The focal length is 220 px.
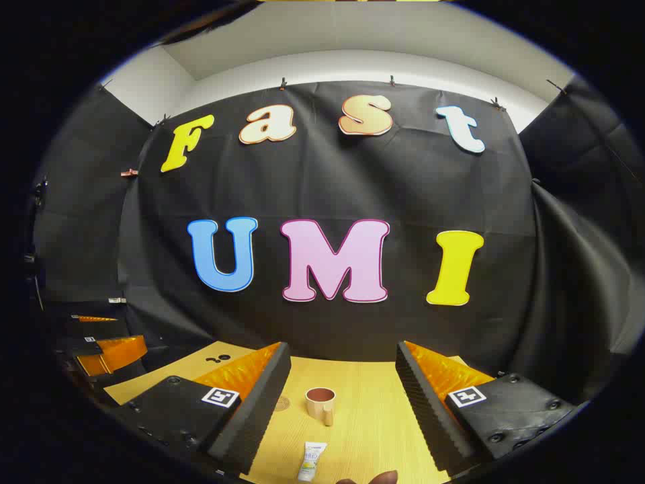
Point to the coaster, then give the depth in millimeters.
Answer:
(282, 403), 477 millimeters

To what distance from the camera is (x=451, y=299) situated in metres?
0.648

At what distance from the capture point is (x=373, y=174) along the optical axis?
68.6cm

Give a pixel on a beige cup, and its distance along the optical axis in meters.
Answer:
[321, 402], 0.403 meters

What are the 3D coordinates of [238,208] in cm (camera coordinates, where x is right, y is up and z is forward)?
(-31.5, 14.1, 75.8)

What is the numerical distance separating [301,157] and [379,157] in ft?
0.898

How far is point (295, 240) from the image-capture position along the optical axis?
728 millimetres

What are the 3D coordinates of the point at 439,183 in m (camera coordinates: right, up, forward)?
(0.400, 0.236, 0.641)

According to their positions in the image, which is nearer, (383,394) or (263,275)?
(383,394)

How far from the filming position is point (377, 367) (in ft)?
2.286

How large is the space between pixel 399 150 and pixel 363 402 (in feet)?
3.117

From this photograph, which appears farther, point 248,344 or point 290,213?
point 248,344

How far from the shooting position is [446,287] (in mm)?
651

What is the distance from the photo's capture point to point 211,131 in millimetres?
738

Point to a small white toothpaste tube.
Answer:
(311, 461)

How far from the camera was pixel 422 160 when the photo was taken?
647mm

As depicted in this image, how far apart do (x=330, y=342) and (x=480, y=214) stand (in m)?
0.788

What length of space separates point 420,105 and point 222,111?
33.78 inches

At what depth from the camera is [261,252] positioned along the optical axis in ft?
2.462
